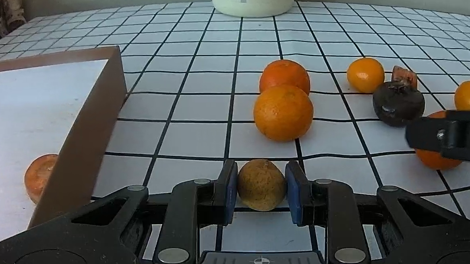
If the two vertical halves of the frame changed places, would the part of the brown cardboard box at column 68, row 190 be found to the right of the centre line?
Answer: yes
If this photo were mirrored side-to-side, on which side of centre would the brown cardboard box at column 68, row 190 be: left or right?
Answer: right
